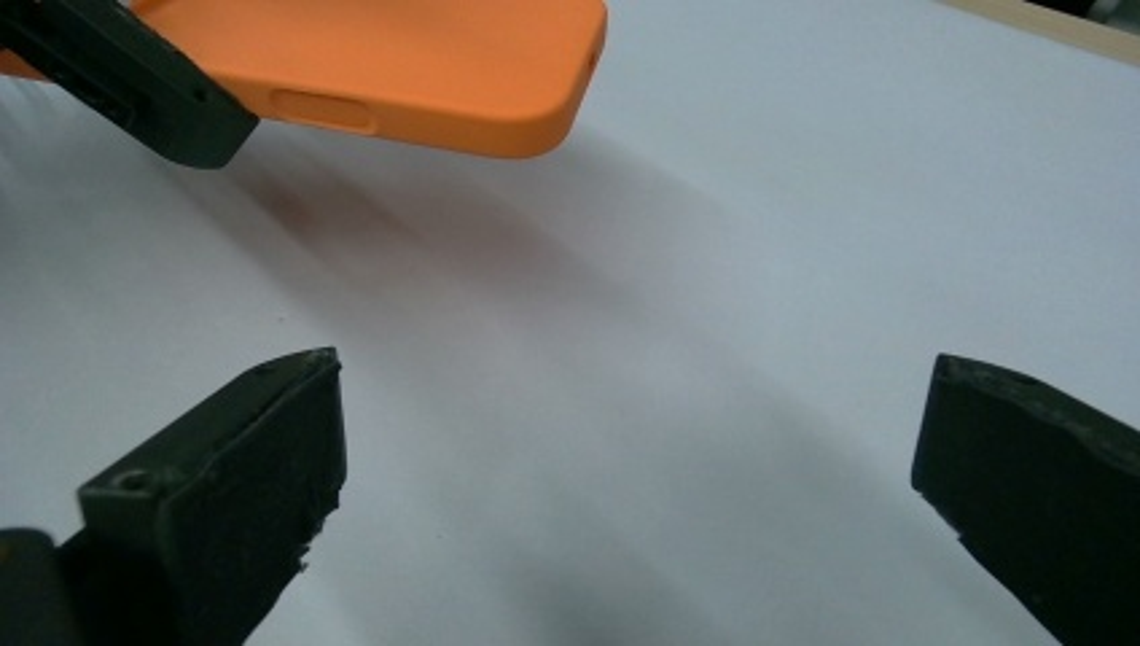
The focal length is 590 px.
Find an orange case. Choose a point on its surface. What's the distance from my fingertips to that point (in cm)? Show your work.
Where the fingertips would meet: at (616, 357), depth ≈ 11.2 cm
Orange case: at (458, 74), depth ≈ 13.8 cm
Forward = object depth - fingertip depth = 13.8 - 11.2 = 2.6 cm
Right of the fingertips ≈ -3.5 cm
Down from the fingertips ≈ -6.5 cm
Straight-line distance = √(forward² + right² + down²) = √(2.6² + (-3.5)² + (-6.5)²) = 7.8 cm
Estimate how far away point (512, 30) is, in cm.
15.2
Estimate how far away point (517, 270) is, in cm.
20.4
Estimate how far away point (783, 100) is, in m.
0.263
